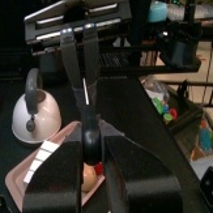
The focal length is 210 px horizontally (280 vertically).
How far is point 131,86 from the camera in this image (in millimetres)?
687

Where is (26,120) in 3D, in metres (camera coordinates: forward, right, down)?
(0.444, -0.178, 0.024)

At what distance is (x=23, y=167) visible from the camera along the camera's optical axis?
0.415 meters

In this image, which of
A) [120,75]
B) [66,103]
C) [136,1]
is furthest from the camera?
[136,1]

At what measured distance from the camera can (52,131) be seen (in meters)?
0.478

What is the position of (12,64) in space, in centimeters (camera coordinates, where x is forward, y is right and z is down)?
(72.4, -34.7, -11.6)

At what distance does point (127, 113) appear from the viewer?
58.7cm

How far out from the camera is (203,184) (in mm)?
409

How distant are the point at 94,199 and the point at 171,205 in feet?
1.114

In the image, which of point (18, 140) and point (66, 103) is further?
point (66, 103)

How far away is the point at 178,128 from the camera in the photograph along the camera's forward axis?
851 mm

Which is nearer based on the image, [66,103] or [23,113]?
[23,113]

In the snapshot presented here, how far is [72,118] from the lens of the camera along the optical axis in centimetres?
54.7

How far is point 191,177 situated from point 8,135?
16.63 inches

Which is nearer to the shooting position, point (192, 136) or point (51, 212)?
point (51, 212)

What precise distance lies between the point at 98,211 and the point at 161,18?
0.825 metres

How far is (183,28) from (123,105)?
36.6cm

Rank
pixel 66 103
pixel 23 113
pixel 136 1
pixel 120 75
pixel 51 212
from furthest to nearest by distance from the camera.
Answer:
pixel 136 1 → pixel 120 75 → pixel 66 103 → pixel 23 113 → pixel 51 212

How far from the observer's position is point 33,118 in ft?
1.414

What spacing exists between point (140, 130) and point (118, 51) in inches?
16.11

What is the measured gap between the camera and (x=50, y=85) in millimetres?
641

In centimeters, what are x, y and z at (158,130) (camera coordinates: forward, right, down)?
(55.1, 13.5, 4.6)

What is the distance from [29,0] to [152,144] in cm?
59.1
